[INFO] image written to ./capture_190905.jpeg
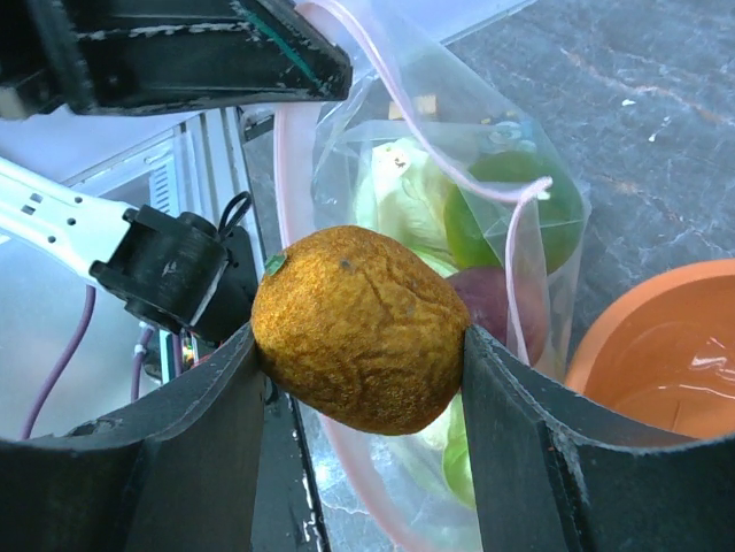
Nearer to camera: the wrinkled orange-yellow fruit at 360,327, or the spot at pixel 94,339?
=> The wrinkled orange-yellow fruit at 360,327.
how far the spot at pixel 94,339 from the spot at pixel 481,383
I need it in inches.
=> ~21.3 inches.
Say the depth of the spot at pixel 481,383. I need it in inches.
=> ~3.8 inches.
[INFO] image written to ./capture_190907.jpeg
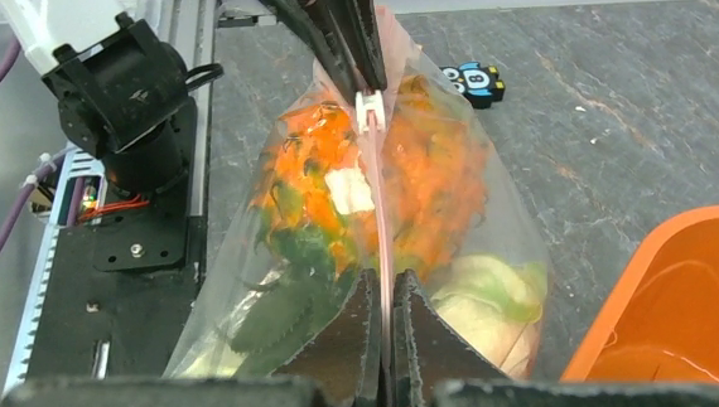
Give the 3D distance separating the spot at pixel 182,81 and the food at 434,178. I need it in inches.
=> ~10.2 inches.
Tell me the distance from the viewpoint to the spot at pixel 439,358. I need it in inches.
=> ~3.3 inches.
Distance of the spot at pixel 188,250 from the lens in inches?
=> ~18.0 inches.
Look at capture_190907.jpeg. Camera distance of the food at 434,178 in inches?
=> ~8.9 inches.
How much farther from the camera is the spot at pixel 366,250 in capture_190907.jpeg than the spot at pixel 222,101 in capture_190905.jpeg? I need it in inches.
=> 1.8 inches.
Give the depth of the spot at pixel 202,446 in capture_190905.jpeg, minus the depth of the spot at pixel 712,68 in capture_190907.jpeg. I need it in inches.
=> -21.6 inches.
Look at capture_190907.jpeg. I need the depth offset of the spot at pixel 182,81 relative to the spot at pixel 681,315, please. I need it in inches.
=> ~2.7 inches.
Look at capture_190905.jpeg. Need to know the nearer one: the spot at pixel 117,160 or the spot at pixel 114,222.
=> The spot at pixel 114,222.
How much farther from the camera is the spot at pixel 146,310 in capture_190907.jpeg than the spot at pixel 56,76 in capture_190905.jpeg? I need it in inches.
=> 11.1 inches.
